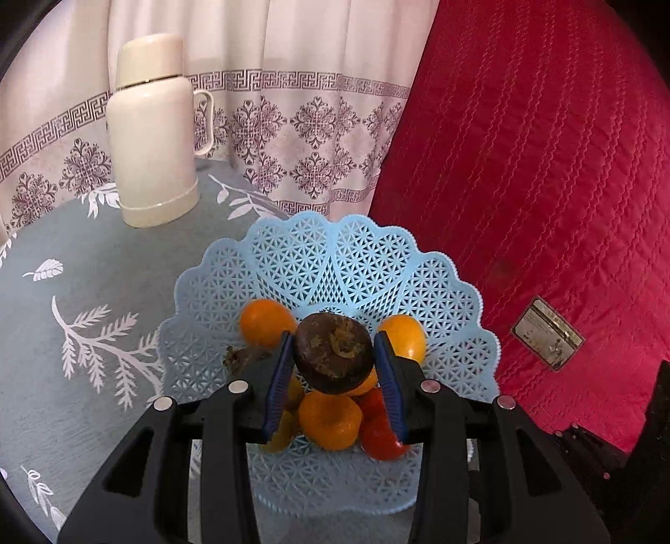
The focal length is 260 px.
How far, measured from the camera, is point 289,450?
123 millimetres

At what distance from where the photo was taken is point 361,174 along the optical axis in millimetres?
841

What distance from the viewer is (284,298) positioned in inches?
8.34

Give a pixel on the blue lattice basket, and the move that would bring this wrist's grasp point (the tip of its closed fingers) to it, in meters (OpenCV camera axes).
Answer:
(335, 255), offset (0.003, -0.052, 0.095)

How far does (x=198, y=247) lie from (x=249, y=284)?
102mm

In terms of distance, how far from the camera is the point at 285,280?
0.215 metres

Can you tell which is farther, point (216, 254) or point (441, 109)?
point (441, 109)

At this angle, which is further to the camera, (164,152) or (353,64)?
(353,64)

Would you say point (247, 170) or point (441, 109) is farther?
point (441, 109)

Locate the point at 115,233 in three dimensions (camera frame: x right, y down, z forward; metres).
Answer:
(-0.285, -0.054, 0.246)

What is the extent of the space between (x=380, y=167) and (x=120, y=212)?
0.939 meters

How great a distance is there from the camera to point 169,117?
8.19 inches

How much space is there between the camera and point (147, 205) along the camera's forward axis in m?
0.251

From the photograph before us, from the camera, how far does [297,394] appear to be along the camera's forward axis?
0.451ft

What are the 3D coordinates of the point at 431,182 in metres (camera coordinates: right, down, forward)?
(0.360, -0.333, 0.843)

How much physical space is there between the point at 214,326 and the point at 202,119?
0.525m

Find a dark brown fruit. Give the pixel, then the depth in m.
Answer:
(332, 354), 0.109 m

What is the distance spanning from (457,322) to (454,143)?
0.815 meters

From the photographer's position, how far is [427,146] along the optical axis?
815mm
